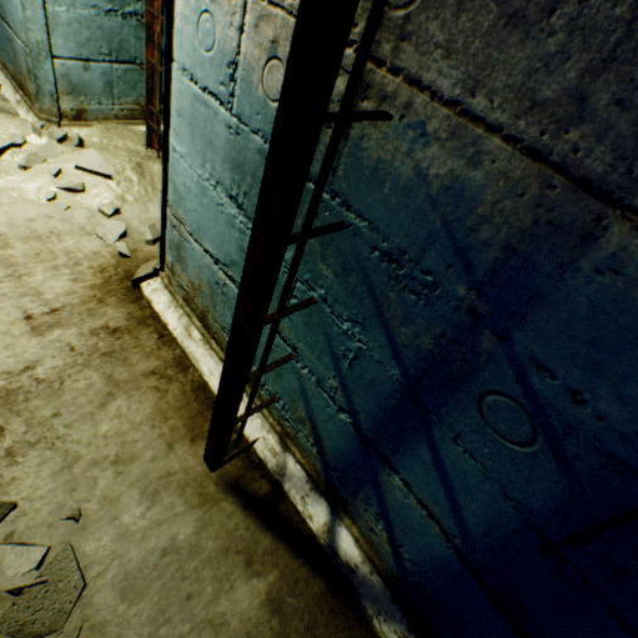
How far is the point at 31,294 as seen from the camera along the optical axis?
209 cm

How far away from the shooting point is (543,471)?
3.02 feet

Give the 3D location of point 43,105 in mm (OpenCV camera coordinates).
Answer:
(-2058, -1594, 2885)

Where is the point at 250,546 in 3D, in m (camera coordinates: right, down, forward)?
(-0.27, 0.90, 1.61)

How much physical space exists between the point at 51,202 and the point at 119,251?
0.68m

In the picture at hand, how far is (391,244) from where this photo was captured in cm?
102

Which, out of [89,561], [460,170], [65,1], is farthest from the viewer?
[65,1]

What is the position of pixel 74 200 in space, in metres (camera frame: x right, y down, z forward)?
(-1.66, -0.80, 2.64)

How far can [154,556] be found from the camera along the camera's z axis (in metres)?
1.49

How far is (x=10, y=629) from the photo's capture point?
48.2 inches

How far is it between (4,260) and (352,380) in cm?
211

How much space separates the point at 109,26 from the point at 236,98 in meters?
2.37

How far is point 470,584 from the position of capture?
121 centimetres

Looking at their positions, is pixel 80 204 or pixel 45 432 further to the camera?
pixel 80 204

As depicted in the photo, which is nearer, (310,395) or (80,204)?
(310,395)

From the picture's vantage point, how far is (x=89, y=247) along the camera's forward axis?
7.96ft

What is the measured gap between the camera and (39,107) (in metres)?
2.95

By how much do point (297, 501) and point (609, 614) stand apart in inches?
43.4

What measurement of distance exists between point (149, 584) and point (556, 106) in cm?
181

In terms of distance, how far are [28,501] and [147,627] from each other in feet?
2.07

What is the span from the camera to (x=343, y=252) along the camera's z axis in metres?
1.16

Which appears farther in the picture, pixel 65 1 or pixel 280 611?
pixel 65 1

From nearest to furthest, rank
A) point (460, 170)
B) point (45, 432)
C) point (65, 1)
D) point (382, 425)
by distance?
point (460, 170) → point (382, 425) → point (45, 432) → point (65, 1)
